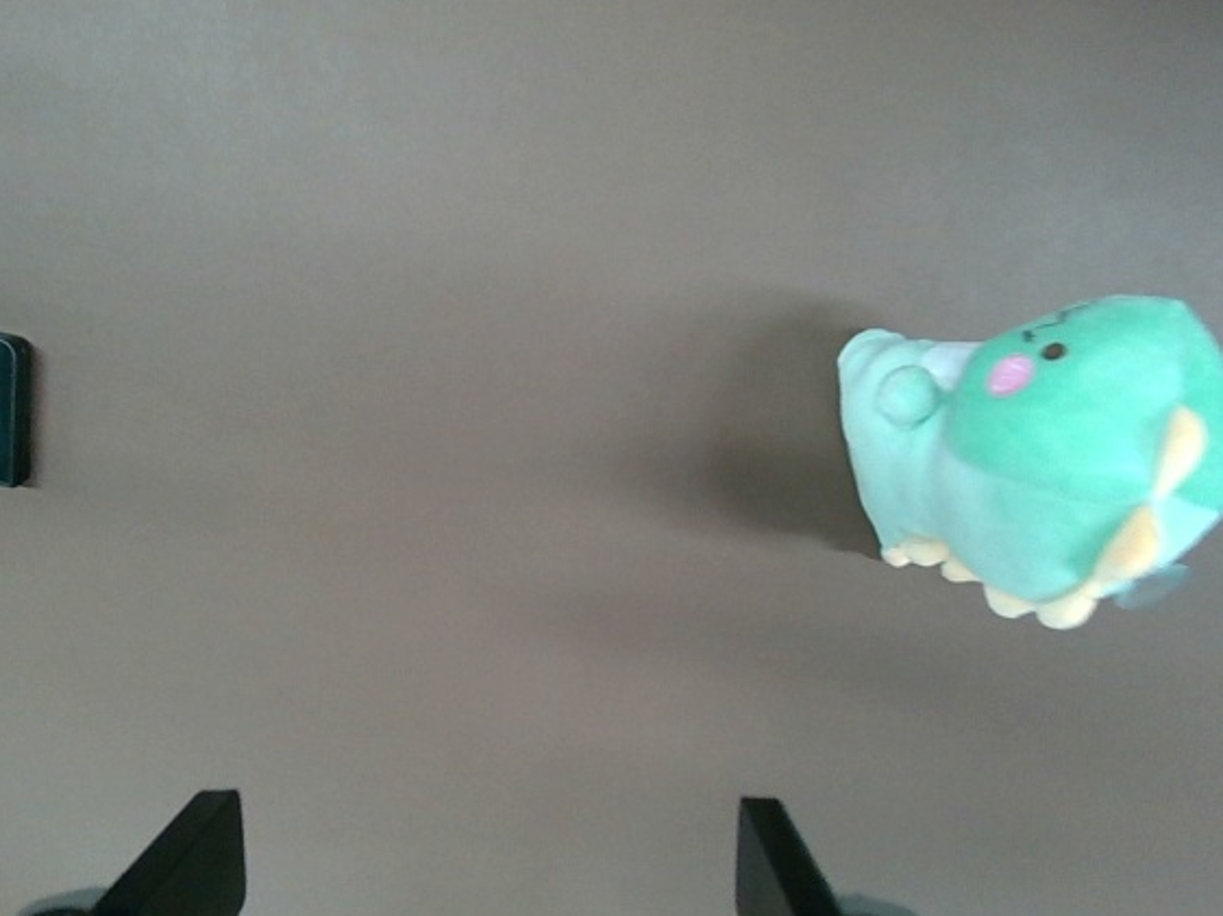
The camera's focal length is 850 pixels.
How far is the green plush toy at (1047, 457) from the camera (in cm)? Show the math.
Physical size ~ 12.0 cm
Endpoints: (1029, 325), (1070, 625)
Size in the image = sqrt((1070 - 1029)**2 + (625 - 325)**2) = 303 px
Depth = focal length * physical size / size in the image = 850 * 12.0 / 303 = 33.7 cm
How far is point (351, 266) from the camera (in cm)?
45.0
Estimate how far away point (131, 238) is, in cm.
44.5
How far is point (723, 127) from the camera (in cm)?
43.2
